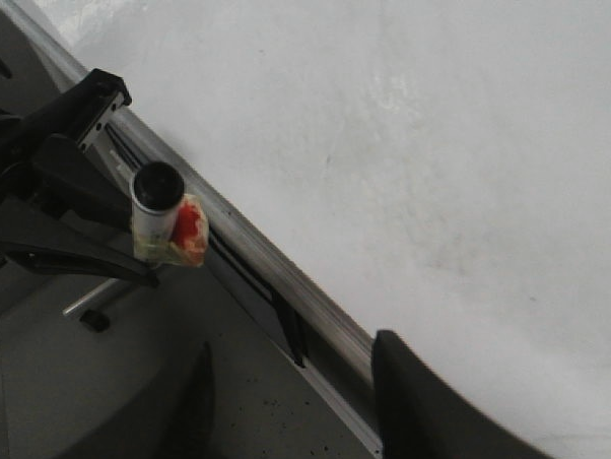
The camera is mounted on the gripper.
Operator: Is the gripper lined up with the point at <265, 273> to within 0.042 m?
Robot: No
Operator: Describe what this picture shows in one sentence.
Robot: A wrist camera looks down past two dark, blurry gripper fingers at a whitish board with a metal edge, with black mechanical parts and a small dark-topped cylindrical object with a red and pale label beside it.
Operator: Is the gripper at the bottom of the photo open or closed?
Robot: The gripper is open, with a clear gap between its two fingers.
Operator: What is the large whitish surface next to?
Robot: It is next to a metal edge that runs diagonally along its side.
